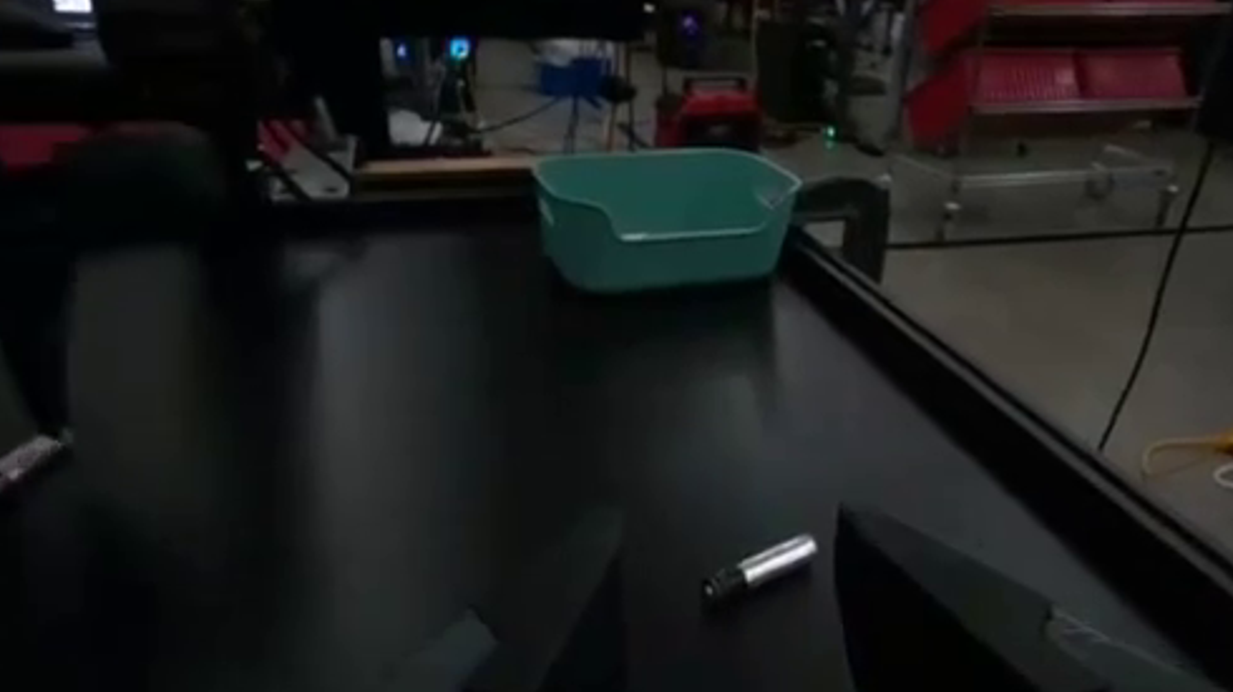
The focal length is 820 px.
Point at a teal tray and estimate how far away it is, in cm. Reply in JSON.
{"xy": [700, 205], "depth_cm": 56.9}
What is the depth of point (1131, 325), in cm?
244.2
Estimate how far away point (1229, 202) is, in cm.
348.2
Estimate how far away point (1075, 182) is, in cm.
339.7
